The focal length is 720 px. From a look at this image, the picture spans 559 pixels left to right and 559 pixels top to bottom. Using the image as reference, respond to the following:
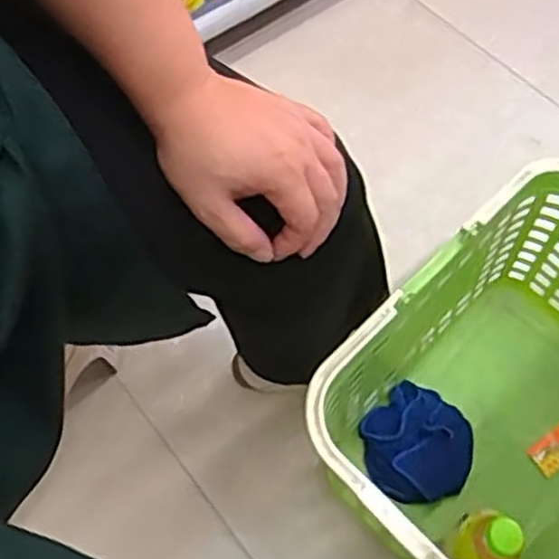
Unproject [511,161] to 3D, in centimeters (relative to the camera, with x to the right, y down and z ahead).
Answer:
(37.1, -18.9, 112.8)

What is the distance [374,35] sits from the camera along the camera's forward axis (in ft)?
4.265

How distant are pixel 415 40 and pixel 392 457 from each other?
77.9 centimetres

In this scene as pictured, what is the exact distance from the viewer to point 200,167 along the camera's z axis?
412mm

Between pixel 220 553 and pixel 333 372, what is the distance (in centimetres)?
30.2

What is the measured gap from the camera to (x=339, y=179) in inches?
18.17

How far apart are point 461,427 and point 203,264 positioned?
0.500m

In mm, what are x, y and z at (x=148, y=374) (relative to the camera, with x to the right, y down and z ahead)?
(-159, 113, 913)

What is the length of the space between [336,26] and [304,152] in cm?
97.2

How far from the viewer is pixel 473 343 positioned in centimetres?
94.7

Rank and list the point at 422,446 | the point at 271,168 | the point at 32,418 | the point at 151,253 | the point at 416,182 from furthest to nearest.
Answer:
the point at 416,182
the point at 422,446
the point at 32,418
the point at 151,253
the point at 271,168

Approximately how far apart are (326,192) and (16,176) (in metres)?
0.183

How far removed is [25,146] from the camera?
16.30 inches

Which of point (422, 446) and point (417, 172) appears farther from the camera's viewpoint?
point (417, 172)

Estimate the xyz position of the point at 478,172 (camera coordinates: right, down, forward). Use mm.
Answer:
(318, -172, 1129)

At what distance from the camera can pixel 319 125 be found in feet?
1.509

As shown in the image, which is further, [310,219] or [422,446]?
[422,446]

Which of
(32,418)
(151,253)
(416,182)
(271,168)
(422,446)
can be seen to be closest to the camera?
(271,168)

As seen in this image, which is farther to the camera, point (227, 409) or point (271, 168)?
point (227, 409)

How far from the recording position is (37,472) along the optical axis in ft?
1.806

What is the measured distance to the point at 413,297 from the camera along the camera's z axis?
72.2 centimetres

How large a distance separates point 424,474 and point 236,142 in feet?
1.829

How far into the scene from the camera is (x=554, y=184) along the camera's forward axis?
2.597 ft
